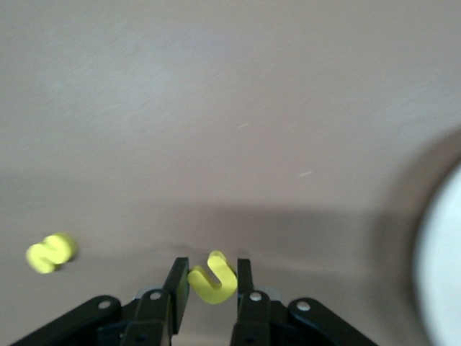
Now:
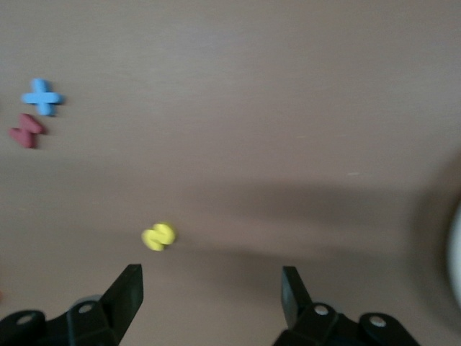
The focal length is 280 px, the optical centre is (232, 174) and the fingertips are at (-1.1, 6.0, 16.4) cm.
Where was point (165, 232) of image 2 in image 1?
[59, 248]
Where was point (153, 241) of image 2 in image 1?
[42, 259]
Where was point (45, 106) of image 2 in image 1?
out of view
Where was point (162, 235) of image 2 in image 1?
[54, 251]
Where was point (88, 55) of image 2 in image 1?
out of view
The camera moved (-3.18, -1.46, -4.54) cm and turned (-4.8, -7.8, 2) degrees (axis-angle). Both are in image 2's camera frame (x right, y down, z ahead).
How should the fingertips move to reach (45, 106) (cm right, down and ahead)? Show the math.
In image 1: out of view, so can't triangulate
Depth ≈ 23.5 cm
Right of the camera ≈ -15.9 cm
Down from the camera ≈ -5.8 cm
Offset = (right, down, depth) - fingertips = (-15.9, -5.8, 23.5) - (-1.1, 6.0, 16.4) = (-14.8, -11.8, 7.1) cm
Is that point where the fingertips would close? no
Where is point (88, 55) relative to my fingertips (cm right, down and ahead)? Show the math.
In image 1: out of view, so can't triangulate
Depth ≈ 23.3 cm
Right of the camera ≈ -12.2 cm
Down from the camera ≈ -10.0 cm
Offset = (right, down, depth) - fingertips = (-12.2, -10.0, 23.3) - (-1.1, 6.0, 16.4) = (-11.1, -16.0, 6.9) cm
Is that point where the fingertips would close? no
